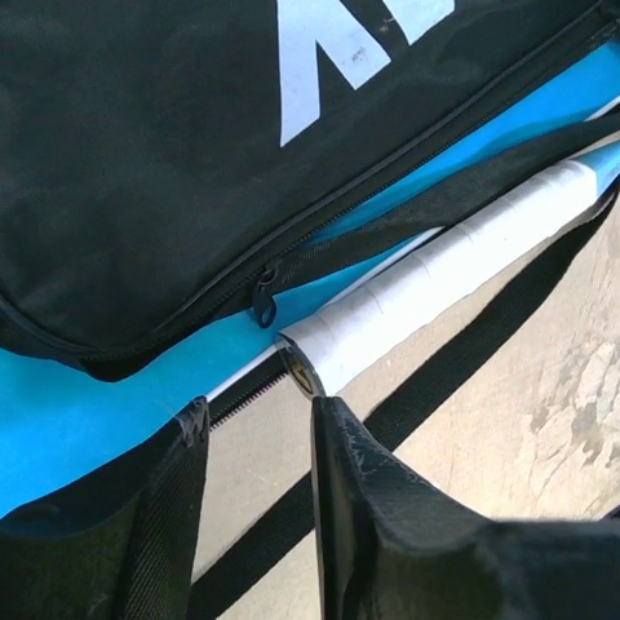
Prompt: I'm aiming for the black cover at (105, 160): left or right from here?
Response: Left for the black cover at (105, 160).

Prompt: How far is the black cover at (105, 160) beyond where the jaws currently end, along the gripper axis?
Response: I'd say 45 millimeters.

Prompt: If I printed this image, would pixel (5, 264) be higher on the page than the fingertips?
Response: Yes.

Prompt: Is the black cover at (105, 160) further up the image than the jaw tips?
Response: Yes.

